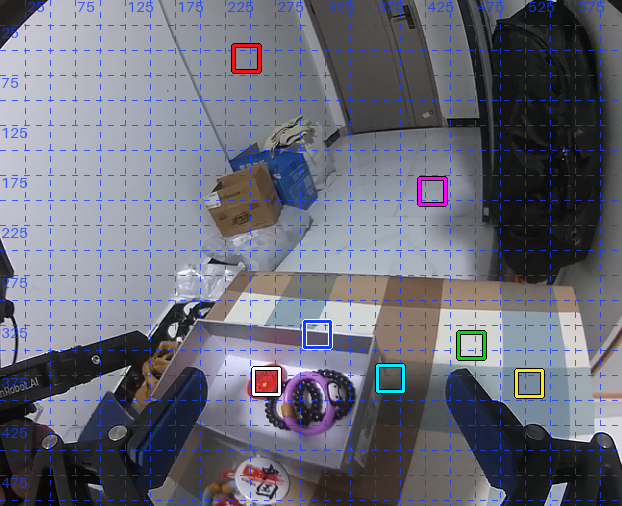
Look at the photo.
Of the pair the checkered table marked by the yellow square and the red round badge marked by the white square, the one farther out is the red round badge.
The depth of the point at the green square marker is 214 millimetres.
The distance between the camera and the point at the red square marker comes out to 1380 millimetres.
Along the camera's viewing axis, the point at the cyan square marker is 220 millimetres out.
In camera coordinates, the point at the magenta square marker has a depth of 1258 millimetres.
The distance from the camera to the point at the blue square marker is 210 millimetres.
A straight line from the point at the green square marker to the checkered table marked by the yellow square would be 66 millimetres long.
